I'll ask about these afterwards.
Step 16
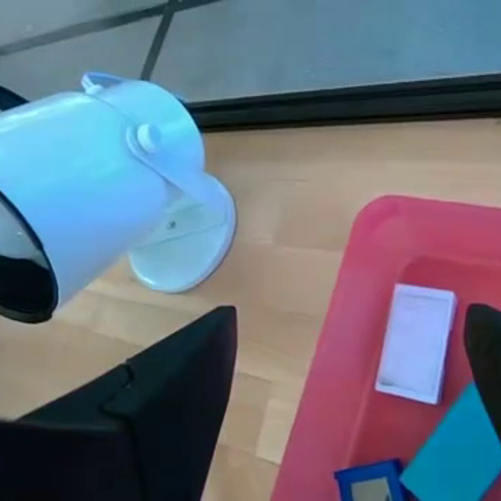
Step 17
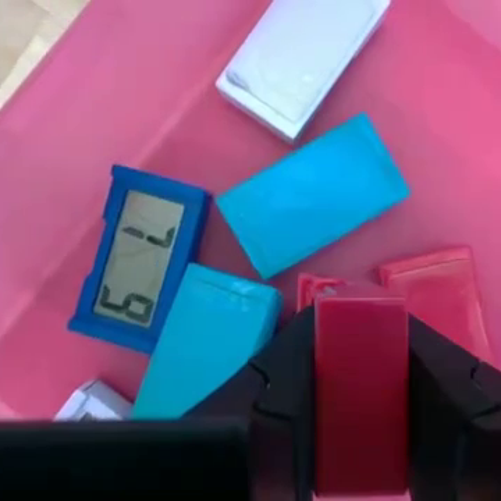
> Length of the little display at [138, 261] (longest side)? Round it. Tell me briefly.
About 6 cm.
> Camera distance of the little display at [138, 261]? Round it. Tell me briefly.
Looks like 16 cm.
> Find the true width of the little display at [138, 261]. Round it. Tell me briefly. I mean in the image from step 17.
Approximately 3 cm.
